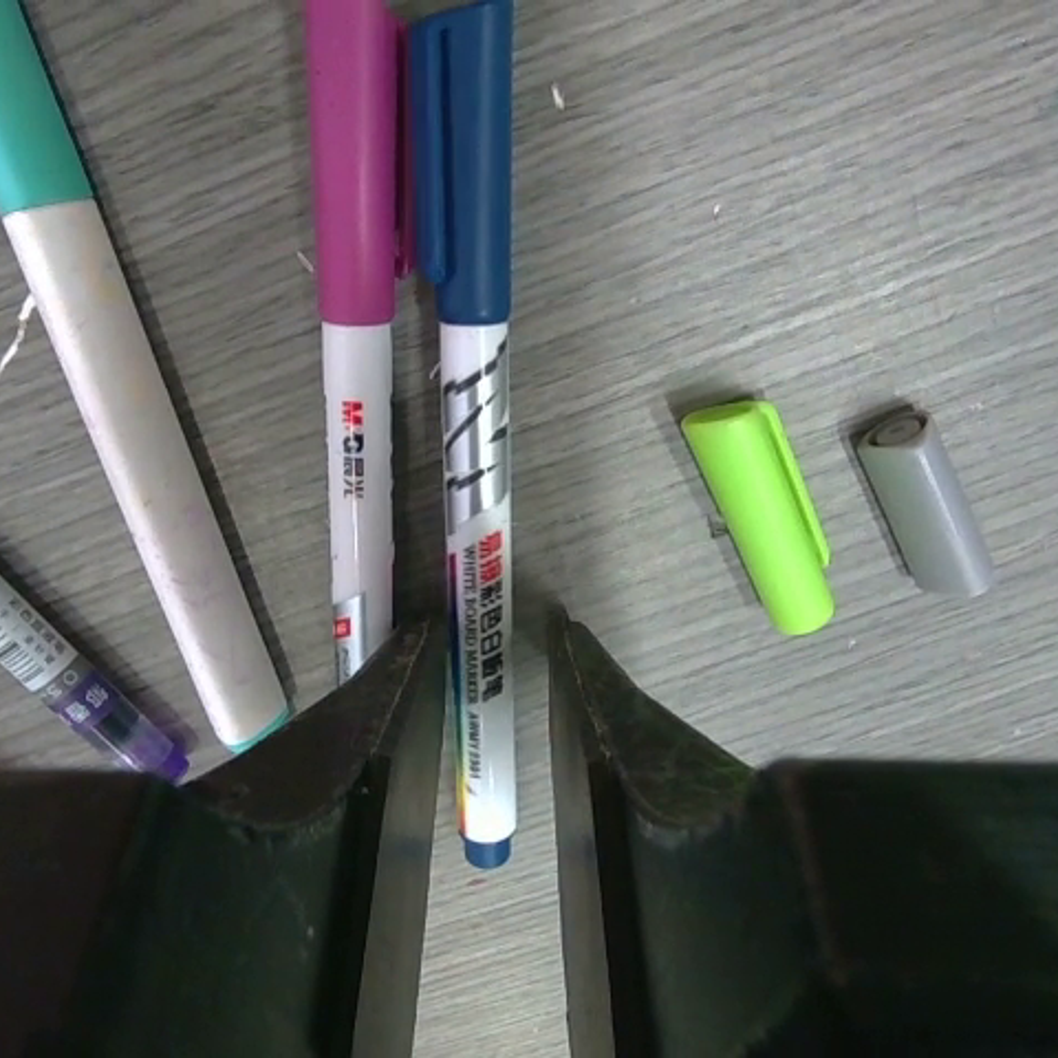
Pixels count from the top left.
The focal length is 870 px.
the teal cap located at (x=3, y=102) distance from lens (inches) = 4.3
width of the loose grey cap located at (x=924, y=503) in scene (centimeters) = 1.2
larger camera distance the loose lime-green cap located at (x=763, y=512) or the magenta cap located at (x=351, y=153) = loose lime-green cap
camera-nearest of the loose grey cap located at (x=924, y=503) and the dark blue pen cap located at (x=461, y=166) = dark blue pen cap
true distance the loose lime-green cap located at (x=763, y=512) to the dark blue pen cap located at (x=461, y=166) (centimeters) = 6.7
